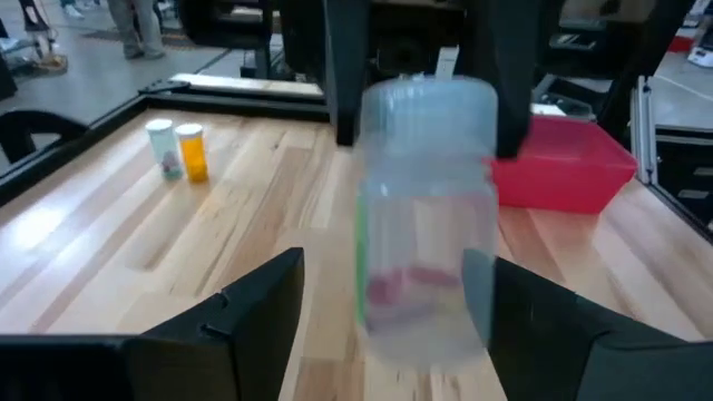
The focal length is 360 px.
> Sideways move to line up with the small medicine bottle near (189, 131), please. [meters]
left by 0.197 m
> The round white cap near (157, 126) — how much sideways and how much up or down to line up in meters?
left by 0.232 m and up by 0.001 m
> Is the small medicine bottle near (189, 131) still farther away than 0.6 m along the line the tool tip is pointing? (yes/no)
no
